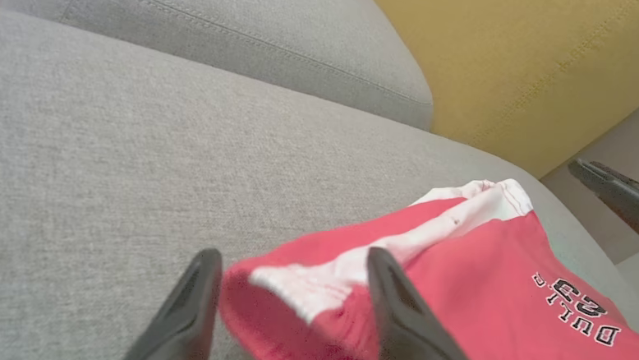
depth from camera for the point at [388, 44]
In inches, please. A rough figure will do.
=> 27
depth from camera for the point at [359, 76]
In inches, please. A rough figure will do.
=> 23
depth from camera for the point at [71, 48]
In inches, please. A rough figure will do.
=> 8
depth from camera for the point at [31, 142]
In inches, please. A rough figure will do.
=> 6
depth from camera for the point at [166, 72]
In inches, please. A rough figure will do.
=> 9
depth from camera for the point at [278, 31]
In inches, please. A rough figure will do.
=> 19
